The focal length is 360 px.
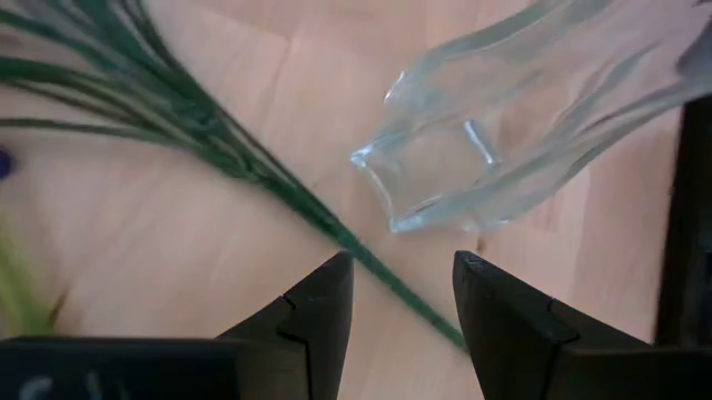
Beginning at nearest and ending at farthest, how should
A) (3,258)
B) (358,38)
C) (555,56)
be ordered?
(3,258)
(358,38)
(555,56)

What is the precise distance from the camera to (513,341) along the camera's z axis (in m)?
0.068

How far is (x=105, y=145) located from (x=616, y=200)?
0.721 feet

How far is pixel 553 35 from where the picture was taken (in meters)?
0.174

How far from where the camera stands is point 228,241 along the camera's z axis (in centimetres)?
13.2

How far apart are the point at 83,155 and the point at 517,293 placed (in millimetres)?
143

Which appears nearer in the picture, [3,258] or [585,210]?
[3,258]

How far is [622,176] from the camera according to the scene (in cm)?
17.4

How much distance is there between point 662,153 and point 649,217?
1.37 inches

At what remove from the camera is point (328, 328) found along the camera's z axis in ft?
0.240

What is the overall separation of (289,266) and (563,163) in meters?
0.133

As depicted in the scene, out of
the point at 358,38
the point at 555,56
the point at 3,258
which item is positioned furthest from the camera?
the point at 555,56

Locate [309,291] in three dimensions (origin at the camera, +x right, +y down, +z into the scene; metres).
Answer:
(-0.011, 0.019, 0.077)

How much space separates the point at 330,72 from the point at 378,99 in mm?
22

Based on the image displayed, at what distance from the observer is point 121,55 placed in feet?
0.428

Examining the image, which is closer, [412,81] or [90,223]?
[90,223]

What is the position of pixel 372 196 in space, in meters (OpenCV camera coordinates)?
(0.005, -0.003, 0.145)

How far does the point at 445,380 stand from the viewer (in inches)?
5.65

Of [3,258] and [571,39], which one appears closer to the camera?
[3,258]

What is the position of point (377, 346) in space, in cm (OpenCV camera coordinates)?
(0.7, 5.5, 13.9)

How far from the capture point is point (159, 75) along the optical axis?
132 millimetres

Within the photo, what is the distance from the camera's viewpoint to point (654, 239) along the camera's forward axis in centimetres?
17.5

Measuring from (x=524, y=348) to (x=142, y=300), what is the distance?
12.1cm
